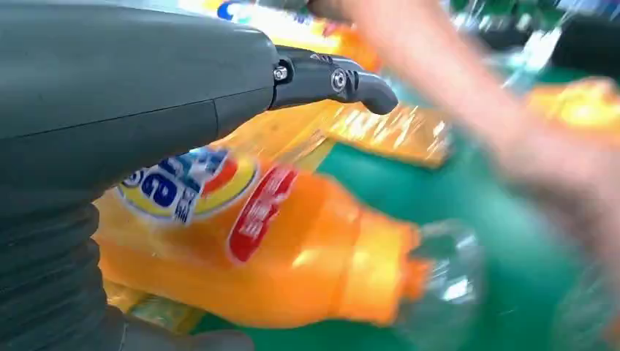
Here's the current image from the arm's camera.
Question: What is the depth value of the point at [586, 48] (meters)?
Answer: 0.516 meters

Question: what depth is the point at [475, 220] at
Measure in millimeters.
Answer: 217 millimeters

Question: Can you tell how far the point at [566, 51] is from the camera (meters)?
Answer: 0.534 meters

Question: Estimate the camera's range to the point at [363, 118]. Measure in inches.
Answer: 12.9 inches

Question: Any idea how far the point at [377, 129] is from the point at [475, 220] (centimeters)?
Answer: 13.1 centimeters

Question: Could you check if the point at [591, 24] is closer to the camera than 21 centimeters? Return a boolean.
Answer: false

